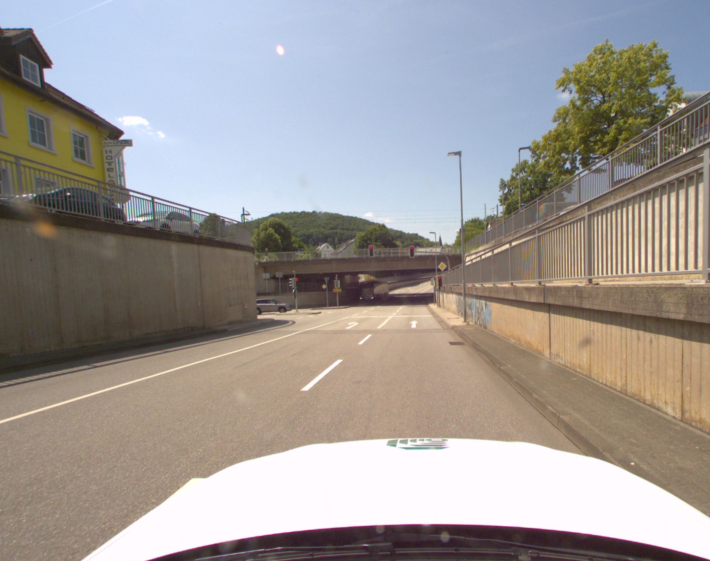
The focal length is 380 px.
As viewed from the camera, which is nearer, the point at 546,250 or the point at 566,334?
the point at 566,334

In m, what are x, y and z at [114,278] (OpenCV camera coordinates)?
(-7.74, -0.03, 13.84)

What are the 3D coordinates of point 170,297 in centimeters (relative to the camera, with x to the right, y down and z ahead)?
(-724, 73, 1659)

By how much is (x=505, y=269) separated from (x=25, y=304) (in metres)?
12.8

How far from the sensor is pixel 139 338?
1469cm

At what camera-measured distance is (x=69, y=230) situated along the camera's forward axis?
12329 millimetres

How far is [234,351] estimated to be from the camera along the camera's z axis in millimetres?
11696

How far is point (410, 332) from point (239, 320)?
432 inches

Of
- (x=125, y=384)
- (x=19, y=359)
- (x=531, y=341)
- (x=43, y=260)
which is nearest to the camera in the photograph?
(x=125, y=384)

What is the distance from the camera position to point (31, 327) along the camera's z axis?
1106 cm

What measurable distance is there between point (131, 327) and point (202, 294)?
468cm

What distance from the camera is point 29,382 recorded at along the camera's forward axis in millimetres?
8189

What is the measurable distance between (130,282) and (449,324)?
13.1 m

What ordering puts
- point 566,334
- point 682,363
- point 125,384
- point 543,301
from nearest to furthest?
point 682,363 → point 566,334 → point 543,301 → point 125,384

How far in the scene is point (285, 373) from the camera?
26.1ft

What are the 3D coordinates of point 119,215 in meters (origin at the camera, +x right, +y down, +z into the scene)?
(-7.84, -2.14, 14.40)

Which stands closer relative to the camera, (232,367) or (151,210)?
(232,367)

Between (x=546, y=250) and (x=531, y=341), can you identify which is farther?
(x=531, y=341)

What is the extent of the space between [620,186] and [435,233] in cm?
3700

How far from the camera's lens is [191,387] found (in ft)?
22.7

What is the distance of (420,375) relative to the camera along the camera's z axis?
7096 mm

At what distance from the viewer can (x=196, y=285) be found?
18464mm

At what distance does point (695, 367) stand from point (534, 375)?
2.76 metres
